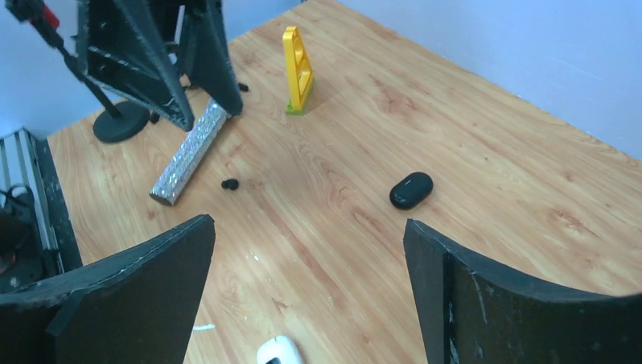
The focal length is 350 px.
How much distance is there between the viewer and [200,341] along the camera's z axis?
41.5 centimetres

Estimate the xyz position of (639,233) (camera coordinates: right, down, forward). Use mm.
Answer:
(385, 62, 412)

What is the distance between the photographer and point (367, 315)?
1.327ft

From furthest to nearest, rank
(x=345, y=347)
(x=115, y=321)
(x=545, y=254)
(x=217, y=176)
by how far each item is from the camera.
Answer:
(x=217, y=176) → (x=545, y=254) → (x=345, y=347) → (x=115, y=321)

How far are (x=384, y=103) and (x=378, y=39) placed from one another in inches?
7.74

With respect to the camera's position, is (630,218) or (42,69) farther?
(42,69)

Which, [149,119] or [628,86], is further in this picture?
[149,119]

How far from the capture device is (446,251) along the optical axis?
10.1 centimetres

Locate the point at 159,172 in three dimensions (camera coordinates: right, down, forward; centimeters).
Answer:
(-27.8, -1.6, 59.2)

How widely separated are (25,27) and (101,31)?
60.3 cm

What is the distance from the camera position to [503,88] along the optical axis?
584 mm

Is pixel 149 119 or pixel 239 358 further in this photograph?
pixel 149 119

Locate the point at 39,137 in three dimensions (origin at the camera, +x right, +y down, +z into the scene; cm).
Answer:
(-62.2, -9.8, 75.5)

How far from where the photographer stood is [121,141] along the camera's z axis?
656 millimetres

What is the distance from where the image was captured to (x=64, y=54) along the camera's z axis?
21.98 inches

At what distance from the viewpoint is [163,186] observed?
1.731 ft

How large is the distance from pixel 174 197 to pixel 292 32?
31.4 centimetres

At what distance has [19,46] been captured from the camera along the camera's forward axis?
0.64m

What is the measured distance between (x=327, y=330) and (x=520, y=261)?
24.7cm

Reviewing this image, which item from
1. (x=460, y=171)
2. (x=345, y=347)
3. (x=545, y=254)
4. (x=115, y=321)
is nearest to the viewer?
(x=115, y=321)

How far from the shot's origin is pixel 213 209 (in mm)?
529

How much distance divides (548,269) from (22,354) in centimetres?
47.6

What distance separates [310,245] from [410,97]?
321 millimetres
